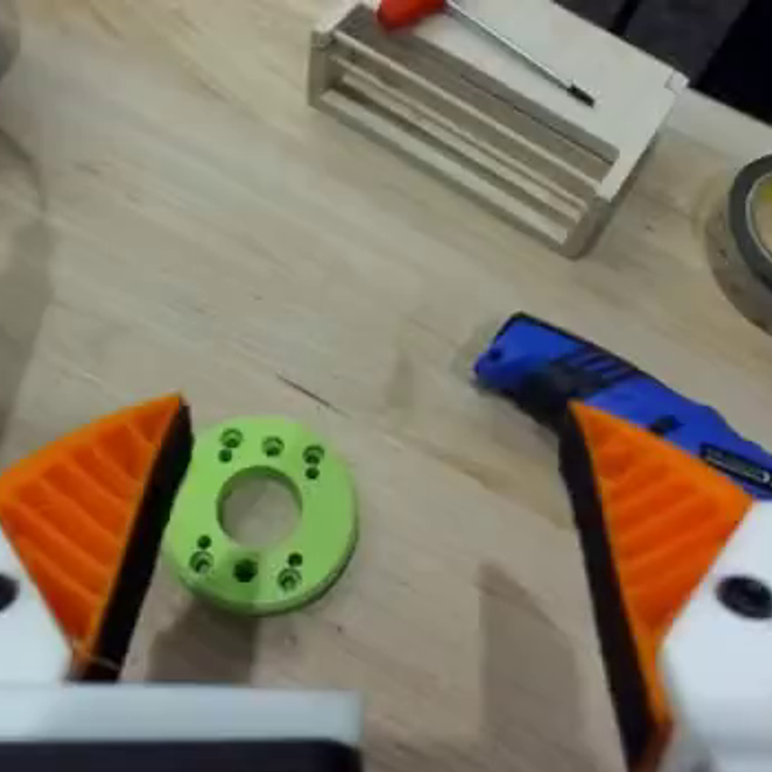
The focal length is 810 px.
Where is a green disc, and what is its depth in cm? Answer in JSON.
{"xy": [256, 581], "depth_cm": 34.2}
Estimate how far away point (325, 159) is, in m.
0.46
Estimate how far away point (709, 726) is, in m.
0.11
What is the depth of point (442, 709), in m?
0.35
